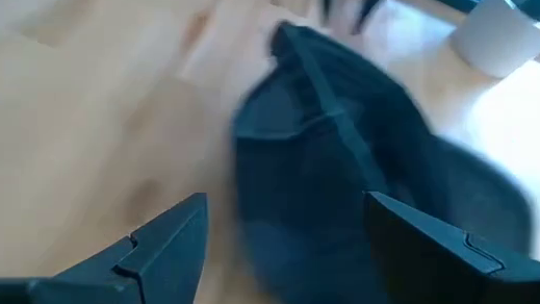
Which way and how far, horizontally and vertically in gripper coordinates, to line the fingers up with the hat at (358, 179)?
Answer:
right by 4.1 centimetres; down by 2.1 centimetres
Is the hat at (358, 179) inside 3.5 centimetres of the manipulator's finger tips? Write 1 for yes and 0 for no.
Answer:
0
